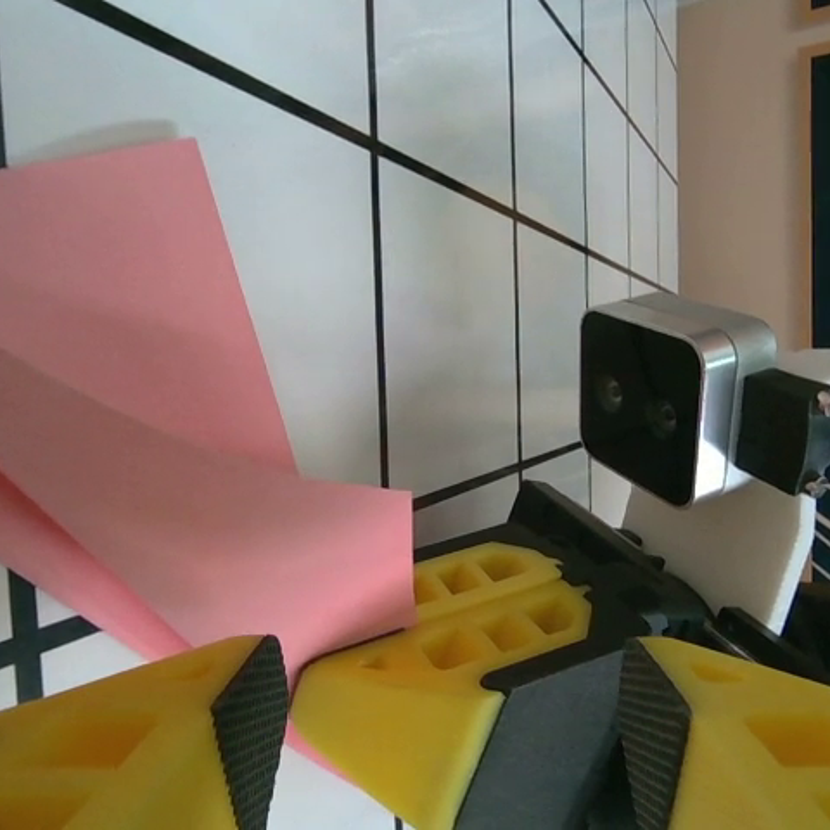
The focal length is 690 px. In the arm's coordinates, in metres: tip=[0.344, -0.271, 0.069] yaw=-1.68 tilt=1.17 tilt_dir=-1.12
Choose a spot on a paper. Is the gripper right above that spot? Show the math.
Paper: pixel (102, 417)
Where the gripper would land: (172, 622)
Gap right in the image: about -0.012 m
Gap up in the image: about 0.035 m
Image right, in the arm's axes = (cos(yaw), sin(yaw)) = (cos(-1.68), sin(-1.68)) = (-0.109, -0.994)
Image up, in the arm's axes = (-sin(yaw), cos(yaw)) = (0.994, -0.109)
Move = gap right * image right + gap up * image up = -0.012 * (-0.109, -0.994) + 0.035 * (0.994, -0.109) = (0.036, 0.008) m
New position = tip + move = (0.344, -0.271) + (0.036, 0.008) = (0.380, -0.263) m
Length of the move = sqrt(0.036^2 + 0.008^2) = 0.037 m
Lined up (within 0.02 m)? 0.037 >= 0.02, so no
